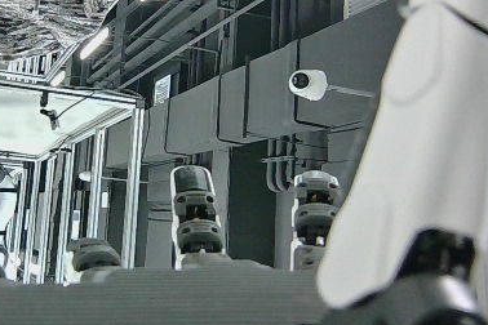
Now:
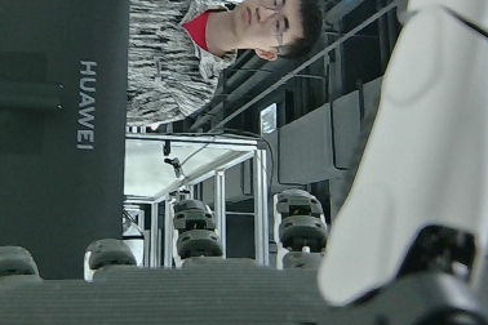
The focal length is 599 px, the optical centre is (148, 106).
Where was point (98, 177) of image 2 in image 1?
out of view
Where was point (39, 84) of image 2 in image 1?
out of view
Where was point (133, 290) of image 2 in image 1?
on the gripper
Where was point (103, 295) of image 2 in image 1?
on the gripper
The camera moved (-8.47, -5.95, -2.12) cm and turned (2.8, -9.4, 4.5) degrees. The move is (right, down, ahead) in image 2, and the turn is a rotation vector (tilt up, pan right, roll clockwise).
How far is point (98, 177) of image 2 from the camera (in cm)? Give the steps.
In image 1: out of view, so can't triangulate
Depth ≈ 69.9 cm
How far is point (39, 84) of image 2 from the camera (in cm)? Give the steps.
In image 1: out of view, so can't triangulate
Depth ≈ 64.1 cm
